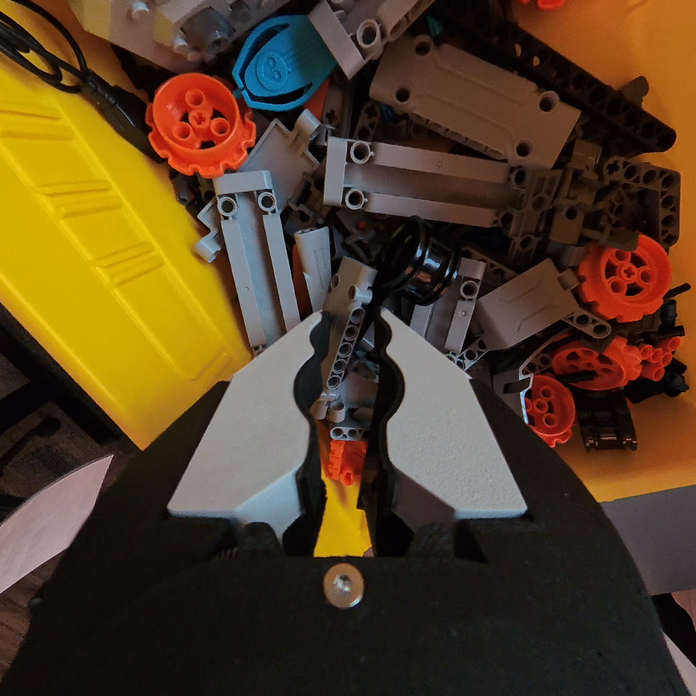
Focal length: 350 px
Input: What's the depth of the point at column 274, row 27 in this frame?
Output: 12.0 cm
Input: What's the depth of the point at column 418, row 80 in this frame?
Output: 12.3 cm
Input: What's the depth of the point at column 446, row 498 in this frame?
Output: 6.5 cm
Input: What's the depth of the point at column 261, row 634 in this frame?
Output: 4.6 cm
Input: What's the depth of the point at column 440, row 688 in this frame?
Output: 4.1 cm
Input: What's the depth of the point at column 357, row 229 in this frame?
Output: 14.9 cm
